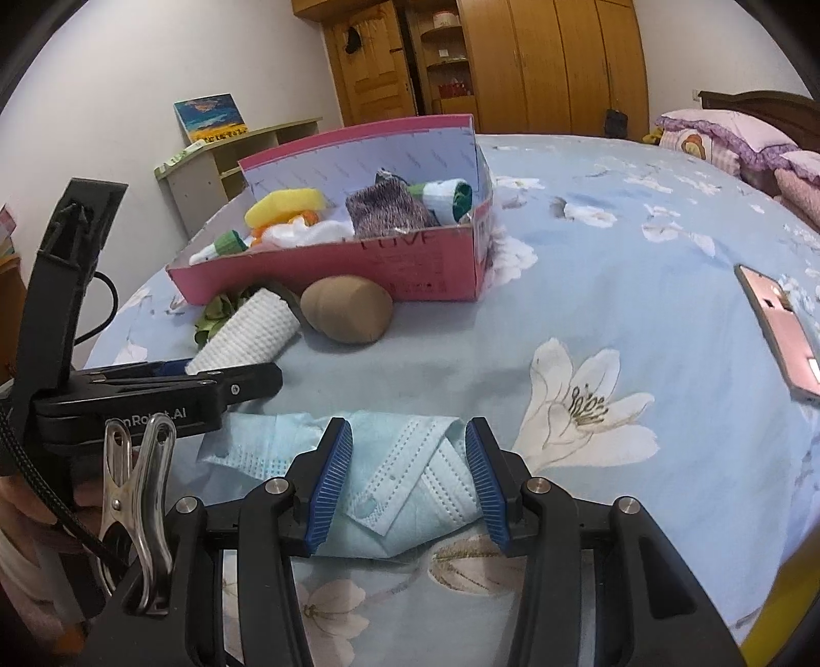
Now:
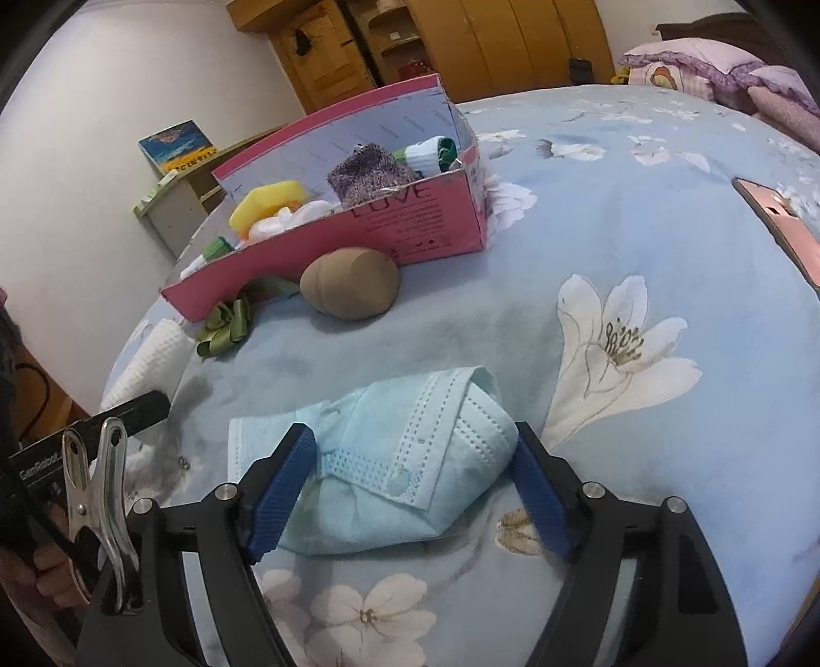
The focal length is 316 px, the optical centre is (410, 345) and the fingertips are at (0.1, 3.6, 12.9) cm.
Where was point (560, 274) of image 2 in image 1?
[541, 336]
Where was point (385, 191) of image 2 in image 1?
[396, 231]
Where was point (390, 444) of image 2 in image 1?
[365, 474]
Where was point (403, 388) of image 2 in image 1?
[384, 425]
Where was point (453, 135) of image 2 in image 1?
[473, 180]
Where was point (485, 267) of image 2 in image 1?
[473, 319]
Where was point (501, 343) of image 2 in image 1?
[474, 391]
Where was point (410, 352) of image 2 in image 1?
[391, 386]
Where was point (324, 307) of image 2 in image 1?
[318, 326]
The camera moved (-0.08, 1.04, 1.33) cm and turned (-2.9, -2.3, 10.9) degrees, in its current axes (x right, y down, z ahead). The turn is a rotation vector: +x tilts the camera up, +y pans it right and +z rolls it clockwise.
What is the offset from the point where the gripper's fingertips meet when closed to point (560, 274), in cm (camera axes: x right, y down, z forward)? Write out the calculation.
In image 1: (541, 336)
Lens distortion: too large to triangulate
Estimated depth ≈ 13.3 cm
Right of the camera ≈ 7.0 cm
Down from the camera ≈ -3.3 cm
From the fingertips = (right, down, depth) − fingertips = (7.0, -3.3, 13.3) − (0.1, 3.6, 12.9) = (6.9, -6.9, 0.4) cm
Would closing now pinch that exact spot? no
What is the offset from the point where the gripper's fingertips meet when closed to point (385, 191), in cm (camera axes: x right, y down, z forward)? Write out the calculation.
In image 1: (396, 231)
Lens distortion: too large to triangulate
Estimated depth ≈ 15.0 cm
Right of the camera ≈ -1.3 cm
Down from the camera ≈ -8.0 cm
From the fingertips = (right, down, depth) − fingertips = (-1.3, -8.0, 15.0) − (0.1, 3.6, 12.9) = (-1.4, -11.6, 2.1) cm
Would closing now pinch that exact spot? no
